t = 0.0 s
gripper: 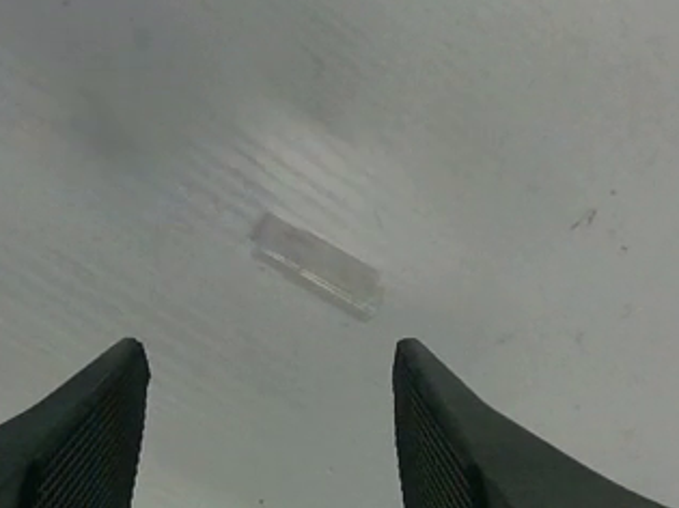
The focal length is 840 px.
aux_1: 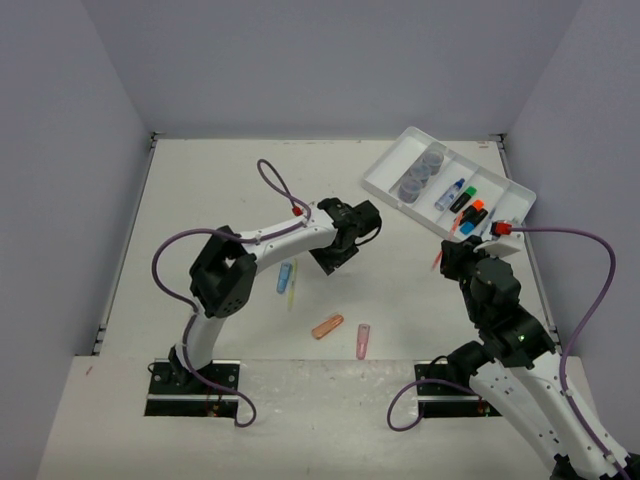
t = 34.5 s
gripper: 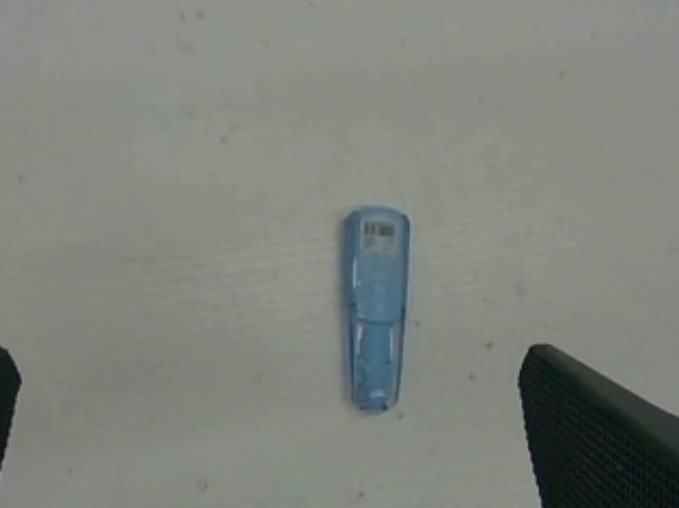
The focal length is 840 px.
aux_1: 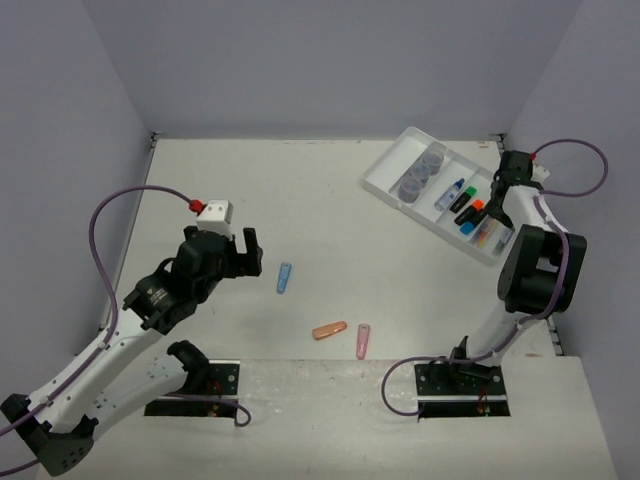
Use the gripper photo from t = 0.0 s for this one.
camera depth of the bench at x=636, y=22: 18.1 cm
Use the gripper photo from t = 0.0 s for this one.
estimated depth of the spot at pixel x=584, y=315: 21.8 cm
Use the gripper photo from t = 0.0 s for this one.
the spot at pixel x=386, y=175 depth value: 19.1 cm
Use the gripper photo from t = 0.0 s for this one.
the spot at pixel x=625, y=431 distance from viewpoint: 24.1 cm
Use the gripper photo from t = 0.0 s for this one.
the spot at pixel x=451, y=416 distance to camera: 10.6 cm
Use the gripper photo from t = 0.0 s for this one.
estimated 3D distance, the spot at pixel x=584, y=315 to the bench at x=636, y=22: 7.5 cm
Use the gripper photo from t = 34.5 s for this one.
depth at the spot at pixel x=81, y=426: 32.8 cm
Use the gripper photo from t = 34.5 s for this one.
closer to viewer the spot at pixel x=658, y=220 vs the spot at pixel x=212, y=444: the spot at pixel x=212, y=444
